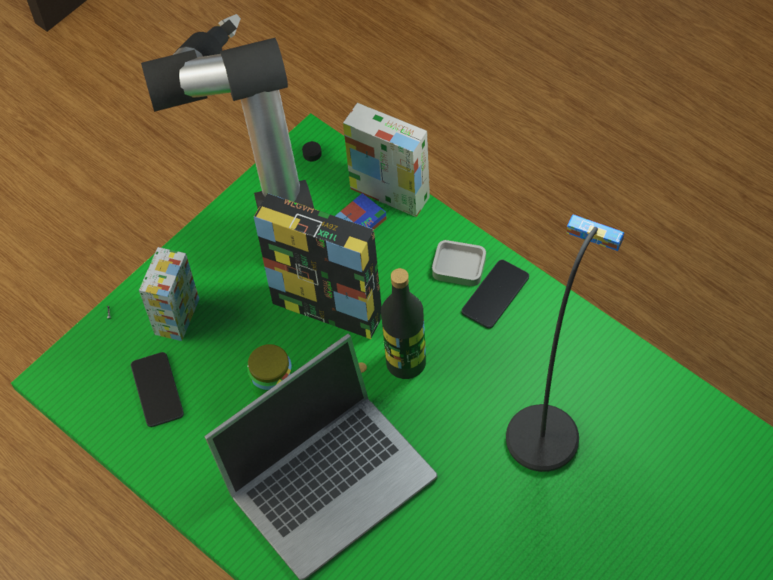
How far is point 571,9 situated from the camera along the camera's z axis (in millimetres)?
4379

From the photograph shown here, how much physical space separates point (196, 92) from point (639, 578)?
116.6 cm

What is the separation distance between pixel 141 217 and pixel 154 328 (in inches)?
48.72

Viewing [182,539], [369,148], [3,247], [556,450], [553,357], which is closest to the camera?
[553,357]

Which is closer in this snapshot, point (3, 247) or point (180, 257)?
point (180, 257)

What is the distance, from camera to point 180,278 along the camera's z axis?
2.795m

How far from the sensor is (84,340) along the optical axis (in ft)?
9.507

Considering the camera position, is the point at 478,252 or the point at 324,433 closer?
the point at 324,433

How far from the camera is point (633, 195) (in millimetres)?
4019

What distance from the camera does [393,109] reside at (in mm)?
4214

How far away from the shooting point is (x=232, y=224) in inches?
119.11

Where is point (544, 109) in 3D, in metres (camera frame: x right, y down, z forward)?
(0.440, -0.504, 4.189)

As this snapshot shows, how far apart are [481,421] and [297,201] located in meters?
0.542

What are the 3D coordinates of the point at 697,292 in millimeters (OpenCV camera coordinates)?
(795, 7, 3850)

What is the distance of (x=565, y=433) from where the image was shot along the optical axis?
8.938ft

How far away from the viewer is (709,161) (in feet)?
13.344

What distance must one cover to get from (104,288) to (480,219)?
3.308 ft

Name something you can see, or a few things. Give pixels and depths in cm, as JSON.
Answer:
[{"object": "bottle", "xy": [403, 329], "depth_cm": 266.4}]
